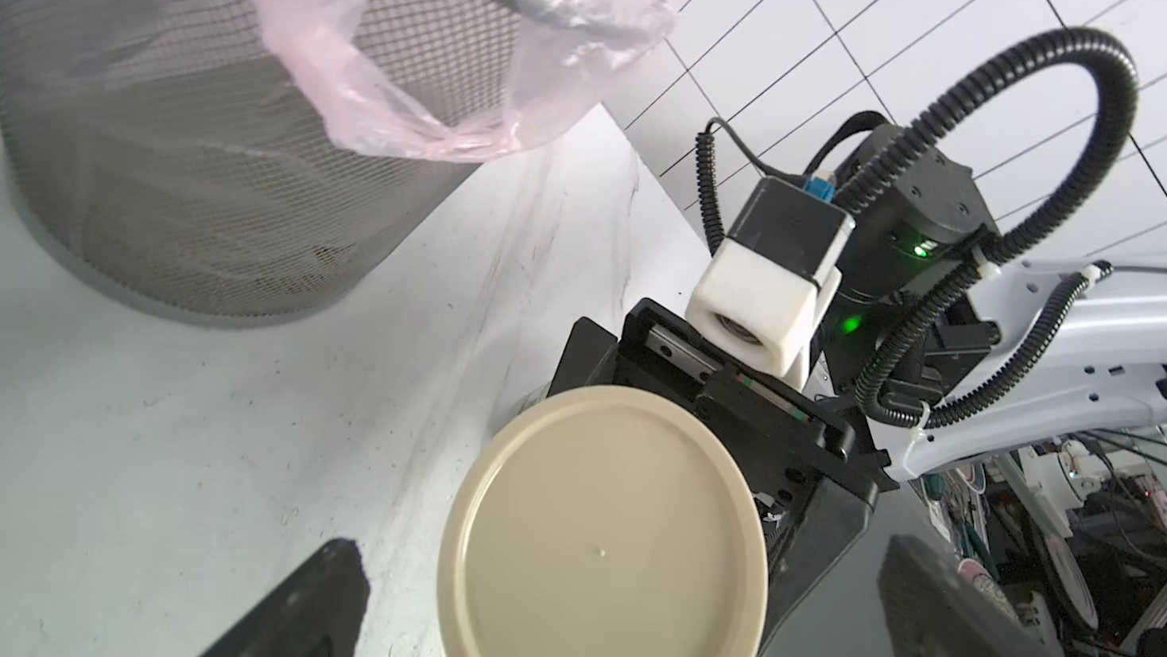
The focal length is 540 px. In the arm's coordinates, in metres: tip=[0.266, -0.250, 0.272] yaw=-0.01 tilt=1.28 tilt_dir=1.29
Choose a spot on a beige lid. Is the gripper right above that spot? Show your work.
Beige lid: pixel (602, 565)
Where the gripper would land: (458, 608)
Error right in the image ≈ 0.025 m
Error up in the image ≈ 0.008 m
Image right, in the arm's axes = (cos(yaw), sin(yaw)) = (cos(-0.01), sin(-0.01)) = (1.000, -0.010)
Image up, in the arm's axes = (-sin(yaw), cos(yaw)) = (0.010, 1.000)
Move = error right × image right + error up × image up = 0.025 × (1.000, -0.010) + 0.008 × (0.010, 1.000) = (0.025, 0.008) m
New position = tip + move = (0.266, -0.250) + (0.025, 0.008) = (0.291, -0.242) m
Length of the move = √(0.025² + 0.008²) = 0.026 m
Lined up (within 0.02 m)? 0.026 ≥ 0.02, so no
